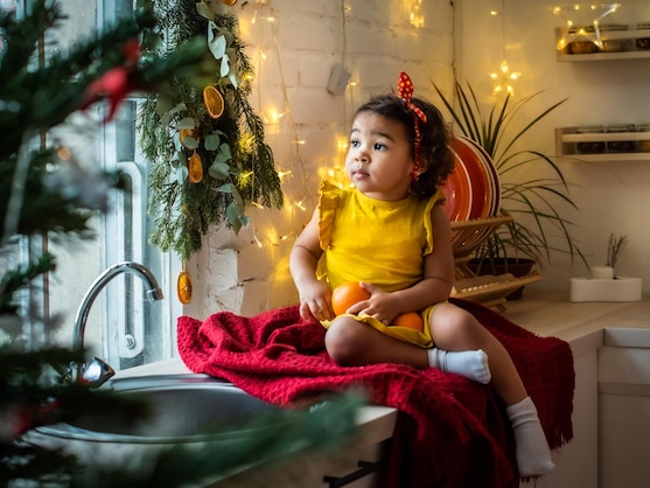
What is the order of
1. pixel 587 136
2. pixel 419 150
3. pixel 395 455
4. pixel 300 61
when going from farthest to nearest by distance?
pixel 587 136
pixel 300 61
pixel 419 150
pixel 395 455

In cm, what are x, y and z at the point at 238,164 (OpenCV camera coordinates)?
(-17, -16, 199)

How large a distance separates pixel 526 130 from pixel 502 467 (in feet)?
5.29

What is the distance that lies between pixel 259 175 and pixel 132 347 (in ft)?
1.46

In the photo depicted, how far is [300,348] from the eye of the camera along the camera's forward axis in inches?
70.5

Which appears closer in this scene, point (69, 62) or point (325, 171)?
point (69, 62)

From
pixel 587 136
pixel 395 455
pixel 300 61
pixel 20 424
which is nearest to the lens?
pixel 20 424

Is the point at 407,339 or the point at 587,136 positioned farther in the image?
the point at 587,136

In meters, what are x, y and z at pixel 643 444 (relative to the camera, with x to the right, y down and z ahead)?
(0.74, 0.46, 2.30)

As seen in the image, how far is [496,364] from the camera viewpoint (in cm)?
168

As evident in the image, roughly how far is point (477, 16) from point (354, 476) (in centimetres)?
195

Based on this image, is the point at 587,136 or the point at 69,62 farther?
the point at 587,136

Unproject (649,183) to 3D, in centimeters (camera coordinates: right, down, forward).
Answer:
(93, -17, 284)

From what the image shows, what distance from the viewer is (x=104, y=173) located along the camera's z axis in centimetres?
38

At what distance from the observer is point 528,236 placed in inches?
119

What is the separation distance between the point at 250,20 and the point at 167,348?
2.38 ft

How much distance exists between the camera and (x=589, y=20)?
287 cm

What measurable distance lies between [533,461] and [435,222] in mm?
478

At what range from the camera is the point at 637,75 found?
2.84 m

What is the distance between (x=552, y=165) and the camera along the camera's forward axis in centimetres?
292

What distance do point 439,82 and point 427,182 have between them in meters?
1.10

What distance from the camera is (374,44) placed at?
2603mm

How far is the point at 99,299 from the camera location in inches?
79.9
